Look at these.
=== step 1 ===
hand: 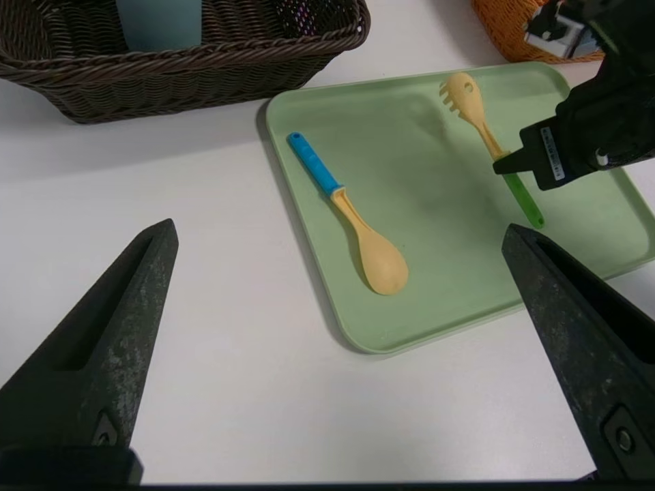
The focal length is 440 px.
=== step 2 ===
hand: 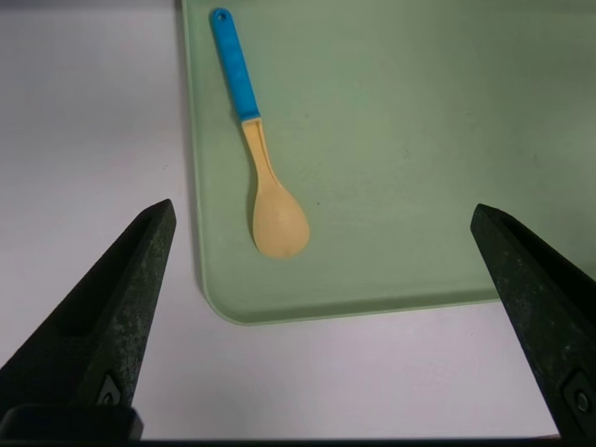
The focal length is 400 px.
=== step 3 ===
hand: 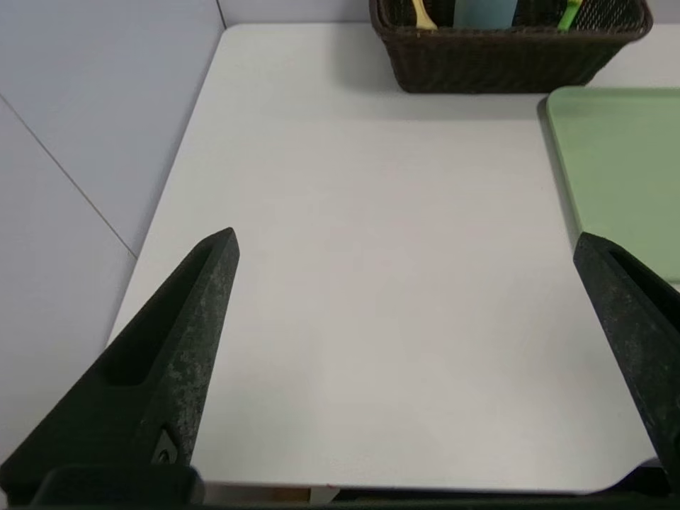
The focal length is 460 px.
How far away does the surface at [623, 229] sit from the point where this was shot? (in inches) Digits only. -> 16.5
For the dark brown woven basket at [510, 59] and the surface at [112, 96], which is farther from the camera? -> dark brown woven basket at [510, 59]
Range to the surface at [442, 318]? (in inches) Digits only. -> 15.4
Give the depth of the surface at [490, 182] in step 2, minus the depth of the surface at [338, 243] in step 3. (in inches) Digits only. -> -4.6
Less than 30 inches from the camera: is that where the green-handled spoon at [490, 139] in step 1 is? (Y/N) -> Y
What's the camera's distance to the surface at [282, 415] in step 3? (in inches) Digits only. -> 14.1
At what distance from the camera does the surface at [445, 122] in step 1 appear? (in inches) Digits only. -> 19.1
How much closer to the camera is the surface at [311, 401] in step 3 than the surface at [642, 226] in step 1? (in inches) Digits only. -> 5.2
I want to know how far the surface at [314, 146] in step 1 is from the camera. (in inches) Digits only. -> 17.0
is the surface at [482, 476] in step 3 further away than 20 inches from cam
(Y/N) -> N
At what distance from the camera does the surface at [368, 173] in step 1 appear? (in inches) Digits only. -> 17.0
